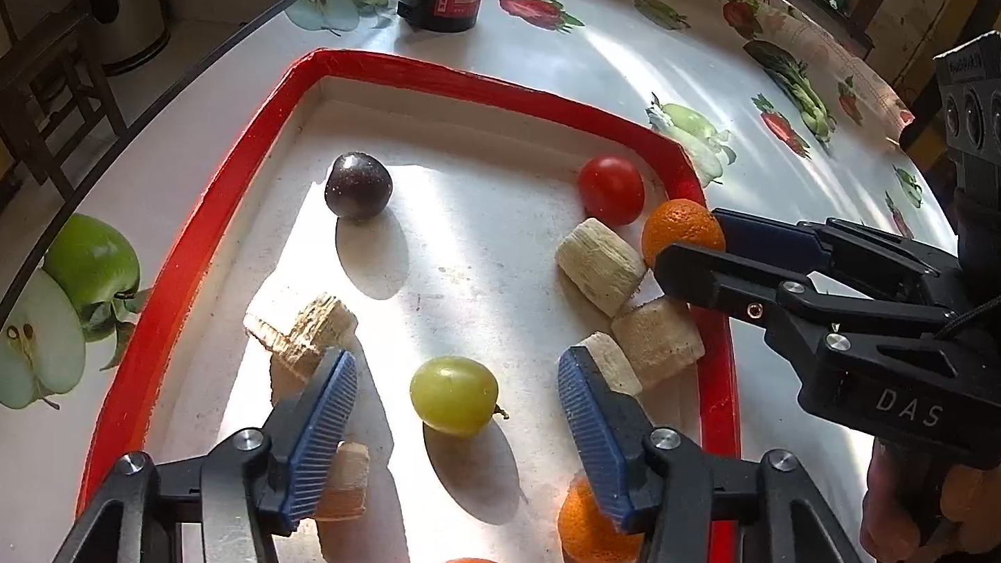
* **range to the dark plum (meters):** 0.16
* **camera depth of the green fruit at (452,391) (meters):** 0.12
